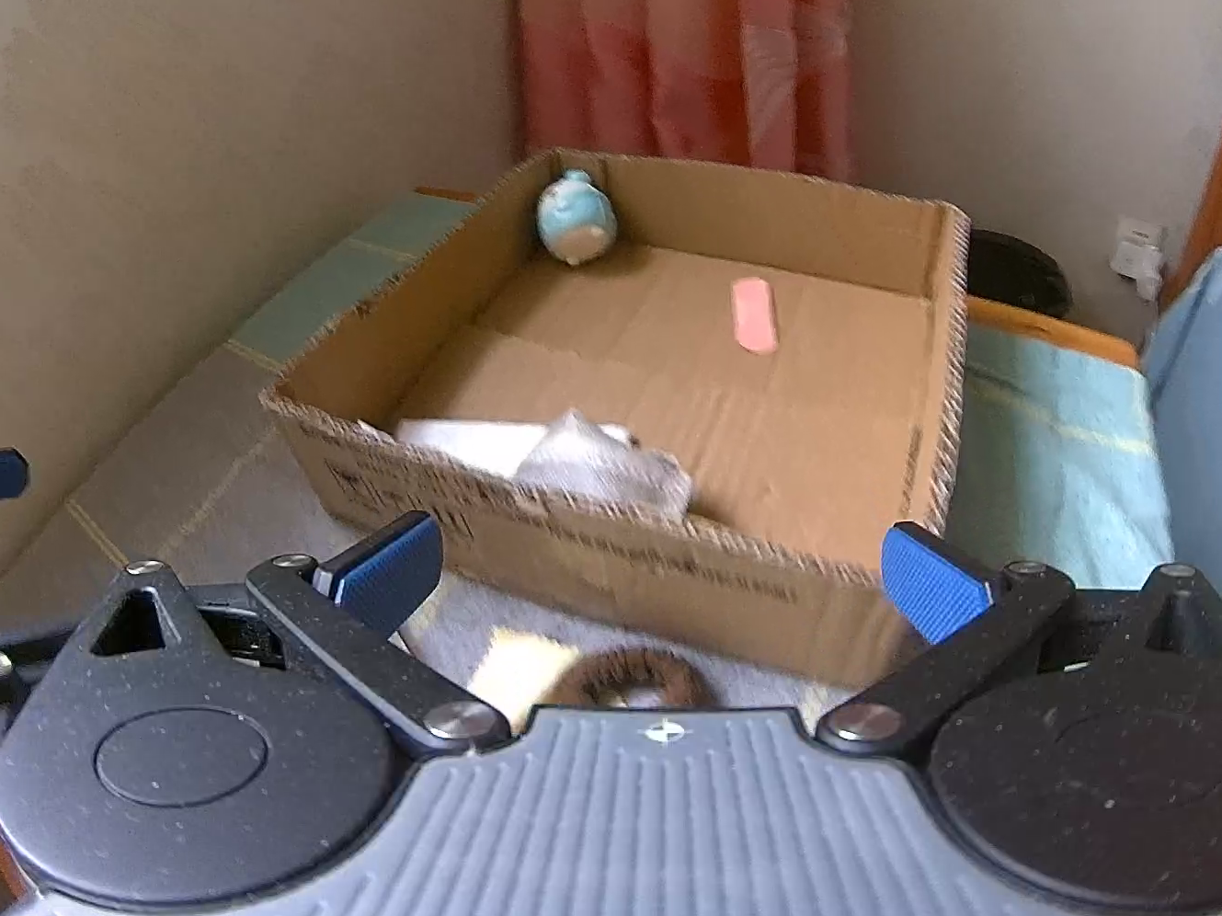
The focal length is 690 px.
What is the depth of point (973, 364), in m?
0.357
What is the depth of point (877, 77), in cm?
96.7
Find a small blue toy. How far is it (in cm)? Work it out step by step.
Pixel: (577, 220)
Endpoints: (547, 187), (602, 253)
Span in the image = sqrt((602 - 547)^2 + (253 - 187)^2) = 86 px
Physical span ≈ 5.2 cm
Depth = focal length * physical span / span in the image = 690 * 5.2 / 86 = 41.7 cm
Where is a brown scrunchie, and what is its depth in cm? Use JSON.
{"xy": [619, 672], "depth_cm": 22.9}
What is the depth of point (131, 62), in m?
0.288
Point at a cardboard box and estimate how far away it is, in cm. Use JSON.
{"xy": [813, 444], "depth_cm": 30.1}
